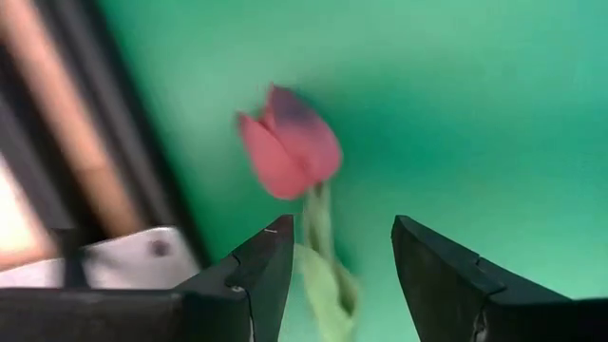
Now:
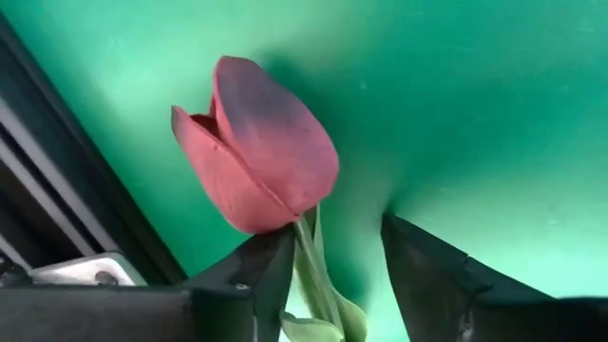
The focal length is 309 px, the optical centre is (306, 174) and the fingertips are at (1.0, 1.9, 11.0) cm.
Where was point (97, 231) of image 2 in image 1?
[160, 207]
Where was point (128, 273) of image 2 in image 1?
[180, 242]
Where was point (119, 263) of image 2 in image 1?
[173, 234]
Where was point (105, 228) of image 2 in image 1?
[167, 205]
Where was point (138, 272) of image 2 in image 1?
[188, 241]
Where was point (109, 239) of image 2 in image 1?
[169, 214]
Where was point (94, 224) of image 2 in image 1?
[159, 201]
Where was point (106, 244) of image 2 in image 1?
[166, 218]
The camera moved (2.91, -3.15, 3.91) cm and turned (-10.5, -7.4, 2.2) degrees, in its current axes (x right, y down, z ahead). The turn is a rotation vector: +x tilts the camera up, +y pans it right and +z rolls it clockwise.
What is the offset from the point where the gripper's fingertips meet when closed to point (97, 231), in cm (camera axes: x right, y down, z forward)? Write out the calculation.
Match in image 1: (160, 207)
Lens distortion: small
Corrected for the turn = (160, 207) rotated by (10.5, 7.4, -2.2) degrees = (207, 154)
Shift in x = 207 − 97 = 110 px
Pixels from centre = 207 − 306 = -99 px
Depth = (focal length × move right − pixels from centre × move ahead) ÷ shift = (309 × 2.91 − (-99) × 3.91) ÷ 110 = (899.19 − (-387.09)) ÷ 110 = 1286.28 ÷ 110 = 11.7 cm
Right of the camera = (x − centre x) × depth ÷ focal length = (97 − 306) × 11.7 ÷ 309 = -7.9 cm
Down from the camera = (y − centre y) × depth ÷ focal length = (231 − 174) × 11.7 ÷ 309 = 2.2 cm
Offset = (right, down, depth) − fingertips = (-7.9, 2.2, 11.7) − (1.0, 1.9, 11.0) = (-8.9, 0.3, 0.7) cm
Between the fingers? no
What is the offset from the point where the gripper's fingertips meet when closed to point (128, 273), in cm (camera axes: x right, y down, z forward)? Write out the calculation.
Match in image 1: (180, 242)
Lens distortion: small
Corrected for the turn = (180, 242) rotated by (10.5, 7.4, -2.2) degrees = (228, 186)
Shift in x = 228 − 128 = 100 px
Pixels from centre = 228 − 306 = -78 px
Depth = (focal length × move right − pixels from centre × move ahead) ÷ shift = (309 × 2.91 − (-78) × 3.91) ÷ 100 = (899.19 − (-304.98)) ÷ 100 = 1204.17 ÷ 100 = 12.0 cm
Right of the camera = (x − centre x) × depth ÷ focal length = (128 − 306) × 12.0 ÷ 309 = -6.9 cm
Down from the camera = (y − centre y) × depth ÷ focal length = (273 − 174) × 12.0 ÷ 309 = 3.8 cm
Offset = (right, down, depth) − fingertips = (-6.9, 3.8, 12.0) − (1.0, 1.9, 11.0) = (-7.9, 1.9, 1.0) cm
Between the fingers? no
